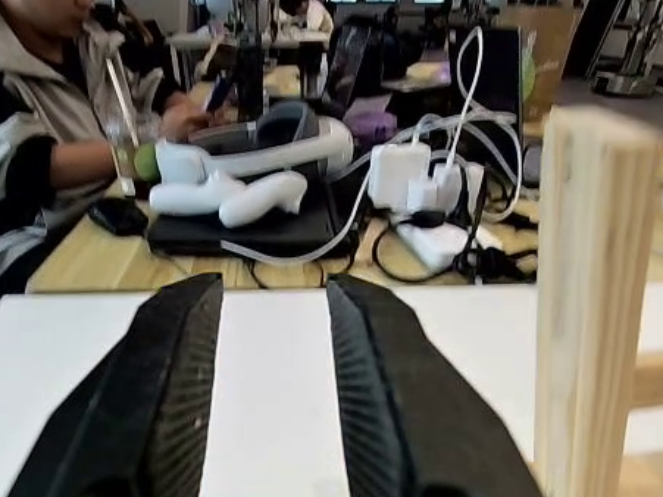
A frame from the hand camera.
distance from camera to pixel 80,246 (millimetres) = 567
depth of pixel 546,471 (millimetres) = 223
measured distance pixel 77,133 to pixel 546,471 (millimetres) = 978
